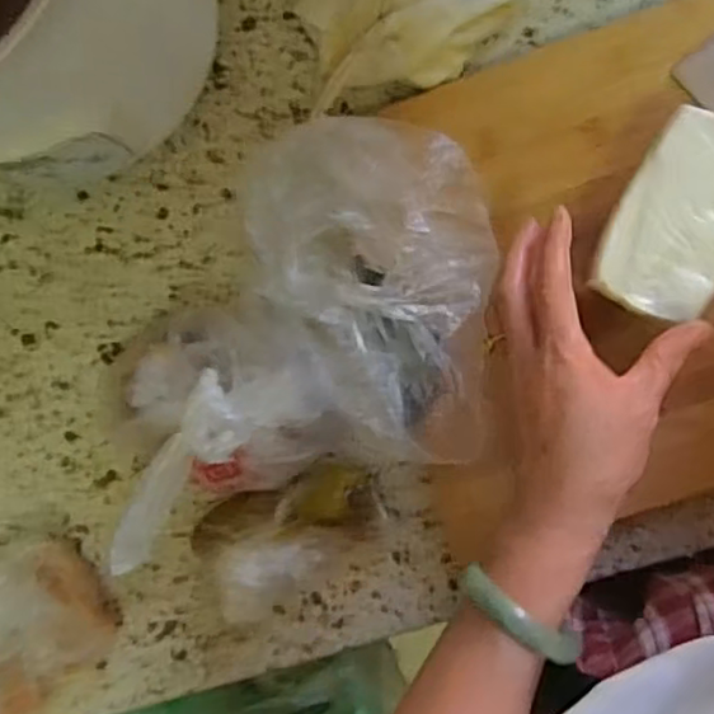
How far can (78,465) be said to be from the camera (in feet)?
1.982

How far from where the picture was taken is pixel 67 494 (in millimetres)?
606

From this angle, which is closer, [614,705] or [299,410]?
[614,705]

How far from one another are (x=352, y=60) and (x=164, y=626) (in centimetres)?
39.7

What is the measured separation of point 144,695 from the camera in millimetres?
600

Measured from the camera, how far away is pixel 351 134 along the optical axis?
18.50 inches

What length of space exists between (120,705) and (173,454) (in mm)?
217

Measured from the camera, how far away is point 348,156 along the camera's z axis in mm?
468

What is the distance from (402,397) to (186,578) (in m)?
0.211

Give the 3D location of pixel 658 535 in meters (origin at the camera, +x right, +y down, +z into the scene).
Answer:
(0.191, 0.113, 0.512)

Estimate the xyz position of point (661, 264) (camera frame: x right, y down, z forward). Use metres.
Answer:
(0.168, -0.051, 0.439)

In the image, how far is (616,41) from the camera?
1.606 ft

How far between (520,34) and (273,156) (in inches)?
7.57

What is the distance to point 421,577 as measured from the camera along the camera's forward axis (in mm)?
550

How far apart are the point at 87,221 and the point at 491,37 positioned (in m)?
0.303

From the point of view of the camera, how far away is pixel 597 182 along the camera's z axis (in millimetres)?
497

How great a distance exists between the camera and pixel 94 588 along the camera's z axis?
0.592 metres

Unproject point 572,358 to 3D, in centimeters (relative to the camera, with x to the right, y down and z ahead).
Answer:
(10.5, 0.1, 39.5)

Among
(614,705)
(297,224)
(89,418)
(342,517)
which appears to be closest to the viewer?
(614,705)

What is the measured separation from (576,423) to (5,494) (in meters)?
0.414

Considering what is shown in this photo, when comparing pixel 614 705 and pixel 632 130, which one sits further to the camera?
pixel 632 130

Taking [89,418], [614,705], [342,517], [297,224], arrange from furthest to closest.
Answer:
[89,418] → [342,517] → [297,224] → [614,705]

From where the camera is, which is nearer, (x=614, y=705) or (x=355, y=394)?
(x=614, y=705)
